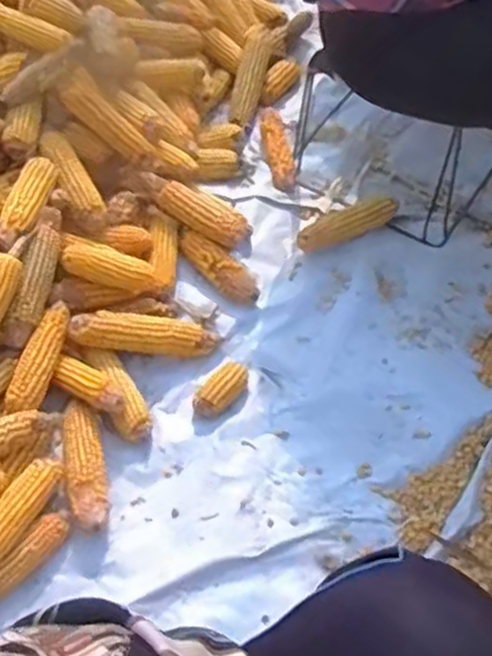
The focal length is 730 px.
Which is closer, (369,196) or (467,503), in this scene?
(467,503)

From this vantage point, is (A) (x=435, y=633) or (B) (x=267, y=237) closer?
(A) (x=435, y=633)

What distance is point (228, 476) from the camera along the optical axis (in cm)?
99.8

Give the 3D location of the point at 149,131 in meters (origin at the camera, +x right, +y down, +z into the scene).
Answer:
(-0.154, -0.313, 1.159)

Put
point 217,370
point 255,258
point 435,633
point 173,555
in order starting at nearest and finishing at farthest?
point 435,633
point 173,555
point 217,370
point 255,258

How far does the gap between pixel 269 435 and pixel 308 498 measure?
103 mm

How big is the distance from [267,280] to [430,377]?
28.7cm

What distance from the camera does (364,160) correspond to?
1.323m

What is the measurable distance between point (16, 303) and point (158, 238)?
9.97 inches

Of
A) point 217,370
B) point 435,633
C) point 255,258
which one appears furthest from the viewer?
point 255,258

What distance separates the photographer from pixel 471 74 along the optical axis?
2.859ft

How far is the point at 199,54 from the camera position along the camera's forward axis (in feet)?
4.489

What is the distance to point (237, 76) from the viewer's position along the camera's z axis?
1342 mm

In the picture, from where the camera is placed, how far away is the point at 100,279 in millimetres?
1054

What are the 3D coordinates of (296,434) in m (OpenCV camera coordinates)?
(0.071, 0.150, 1.040)

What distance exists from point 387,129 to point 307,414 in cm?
61.2

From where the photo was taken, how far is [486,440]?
0.997 m

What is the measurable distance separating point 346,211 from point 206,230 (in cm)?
24.2

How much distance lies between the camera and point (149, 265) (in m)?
1.095

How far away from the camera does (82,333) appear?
40.21 inches

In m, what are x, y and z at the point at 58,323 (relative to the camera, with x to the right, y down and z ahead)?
(-0.261, -0.007, 1.008)

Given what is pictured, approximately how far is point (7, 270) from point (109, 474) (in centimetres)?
30.6

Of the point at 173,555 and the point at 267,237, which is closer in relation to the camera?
the point at 173,555
